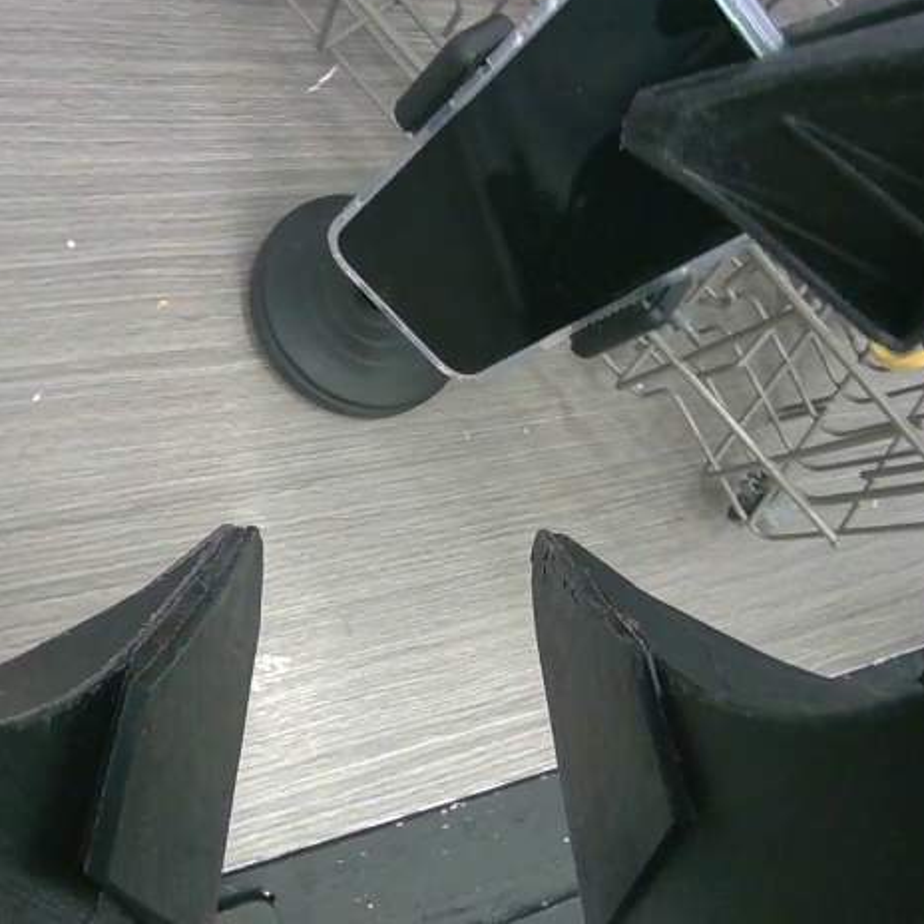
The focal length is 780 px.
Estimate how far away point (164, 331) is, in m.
0.362
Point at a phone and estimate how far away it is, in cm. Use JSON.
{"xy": [516, 226], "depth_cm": 21.9}
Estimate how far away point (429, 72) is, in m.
0.208
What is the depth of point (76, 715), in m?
0.066
